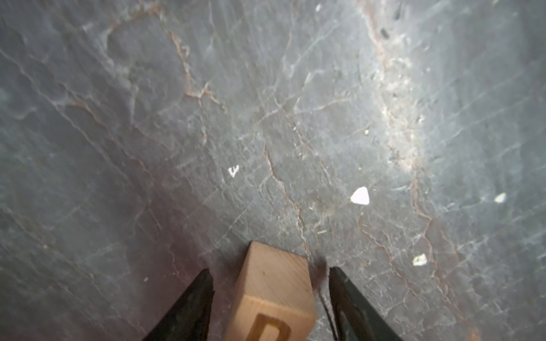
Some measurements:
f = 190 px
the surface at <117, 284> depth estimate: 10.8cm.
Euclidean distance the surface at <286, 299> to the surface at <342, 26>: 9.8cm.
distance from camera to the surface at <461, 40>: 7.0cm.
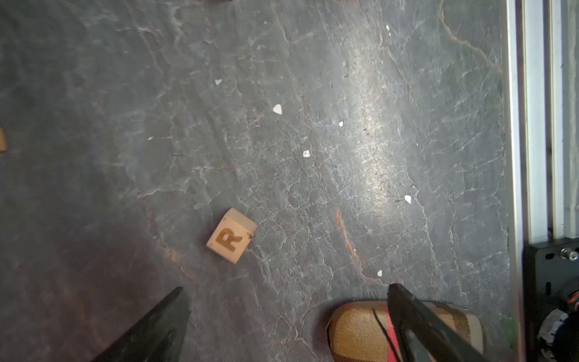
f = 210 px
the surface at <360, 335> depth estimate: 19.1cm.
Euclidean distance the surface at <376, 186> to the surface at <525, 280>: 20.5cm.
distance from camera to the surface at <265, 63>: 19.2cm.
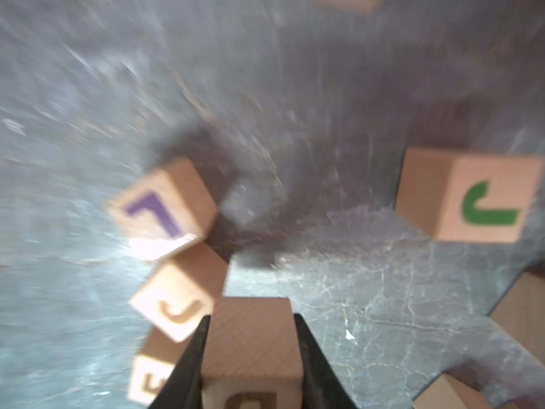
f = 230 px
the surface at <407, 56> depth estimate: 10.1cm.
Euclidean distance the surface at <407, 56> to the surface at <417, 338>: 14.0cm.
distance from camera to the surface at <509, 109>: 11.0cm.
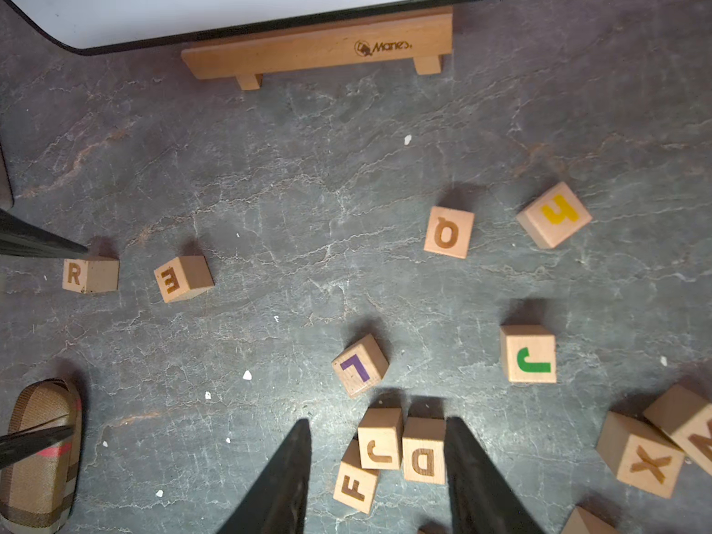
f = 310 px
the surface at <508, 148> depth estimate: 22.3cm.
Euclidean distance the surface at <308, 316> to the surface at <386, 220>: 10.4cm.
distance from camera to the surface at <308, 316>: 27.5cm.
